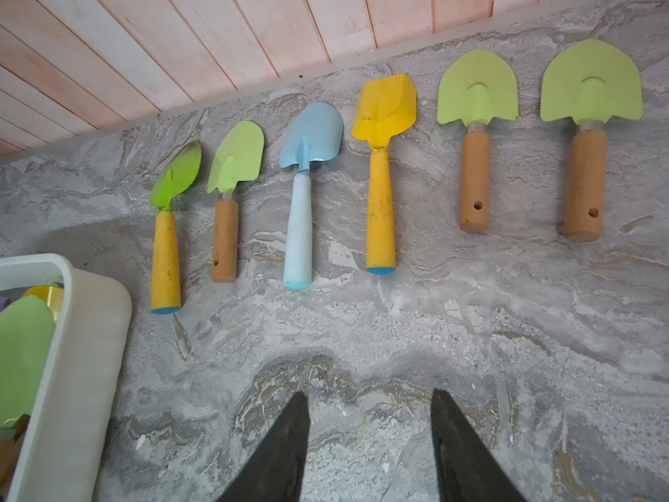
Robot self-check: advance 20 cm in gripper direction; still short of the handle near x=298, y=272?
No

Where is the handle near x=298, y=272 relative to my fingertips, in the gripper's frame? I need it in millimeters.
Move 68 mm to the left, 43 mm down and 152 mm forward.

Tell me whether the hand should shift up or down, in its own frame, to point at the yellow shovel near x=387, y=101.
It's up.

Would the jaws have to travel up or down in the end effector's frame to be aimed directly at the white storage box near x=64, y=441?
Move the gripper down.

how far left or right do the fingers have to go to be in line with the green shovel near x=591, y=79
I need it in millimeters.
Just about 185 mm to the right.

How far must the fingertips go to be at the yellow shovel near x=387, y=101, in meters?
The yellow shovel near x=387, y=101 is 0.255 m away.

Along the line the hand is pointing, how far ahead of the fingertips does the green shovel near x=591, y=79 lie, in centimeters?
Something like 21.3 cm.

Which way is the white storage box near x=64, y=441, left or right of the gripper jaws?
The answer is left.

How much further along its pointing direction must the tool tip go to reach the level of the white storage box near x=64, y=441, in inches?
It's 3.0 in.

